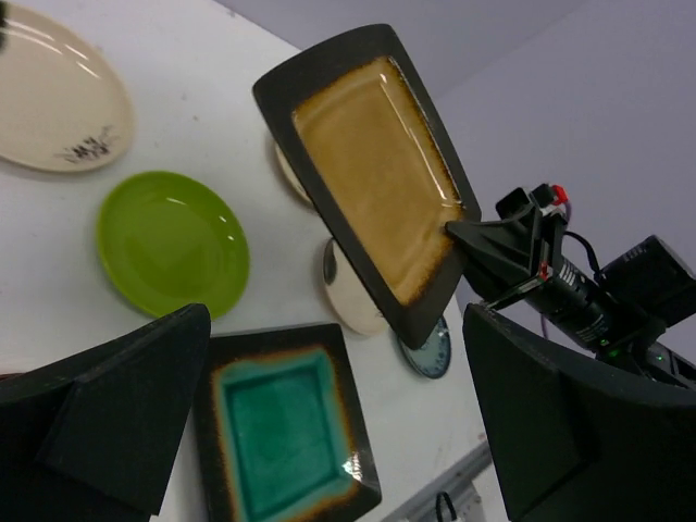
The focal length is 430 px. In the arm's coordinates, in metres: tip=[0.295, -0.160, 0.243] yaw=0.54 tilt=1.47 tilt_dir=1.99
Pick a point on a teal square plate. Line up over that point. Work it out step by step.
Teal square plate: pixel (286, 454)
Where the gripper would land: (65, 410)
Error right in the picture: about 0.199 m
Error up in the picture: about -0.011 m
Picture right, in the arm's axes = (cos(yaw), sin(yaw)) = (cos(0.54), sin(0.54)) = (0.858, 0.514)
Picture up, in the arm's axes = (-sin(yaw), cos(yaw)) = (-0.514, 0.858)
Move = error right * picture right + error up * picture up = 0.199 * (0.858, 0.514) + (-0.011) * (-0.514, 0.858) = (0.176, 0.093) m
New position = tip + move = (0.295, -0.160) + (0.176, 0.093) = (0.471, -0.067) m
Distance to move = sqrt(0.176^2 + 0.093^2) = 0.199 m
Lined up to begin with (within 0.02 m)? 0.199 >= 0.02, so no
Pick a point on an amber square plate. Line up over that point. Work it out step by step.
Amber square plate: pixel (349, 111)
Where the gripper would land: (65, 410)
Error right in the picture: about 0.045 m
Error up in the picture: about 0.170 m
Picture right, in the arm's axes = (cos(yaw), sin(yaw)) = (cos(0.54), sin(0.54)) = (0.858, 0.514)
Picture up, in the arm's axes = (-sin(yaw), cos(yaw)) = (-0.514, 0.858)
Move = error right * picture right + error up * picture up = 0.045 * (0.858, 0.514) + 0.170 * (-0.514, 0.858) = (-0.049, 0.169) m
New position = tip + move = (0.295, -0.160) + (-0.049, 0.169) = (0.246, 0.009) m
Distance to move = sqrt((-0.049)^2 + 0.169^2) = 0.176 m
Lined up to begin with (within 0.02 m)? 0.176 >= 0.02, so no
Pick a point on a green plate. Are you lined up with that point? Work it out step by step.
Green plate: pixel (170, 238)
Where the gripper would land: (65, 410)
Error right in the picture: about 0.039 m
Error up in the picture: about 0.160 m
Picture right, in the arm's axes = (cos(yaw), sin(yaw)) = (cos(0.54), sin(0.54)) = (0.858, 0.514)
Picture up, in the arm's axes = (-sin(yaw), cos(yaw)) = (-0.514, 0.858)
Move = error right * picture right + error up * picture up = 0.039 * (0.858, 0.514) + 0.160 * (-0.514, 0.858) = (-0.049, 0.157) m
New position = tip + move = (0.295, -0.160) + (-0.049, 0.157) = (0.246, -0.003) m
Distance to move = sqrt((-0.049)^2 + 0.157^2) = 0.164 m
Lined up (within 0.02 m)? 0.164 >= 0.02, so no
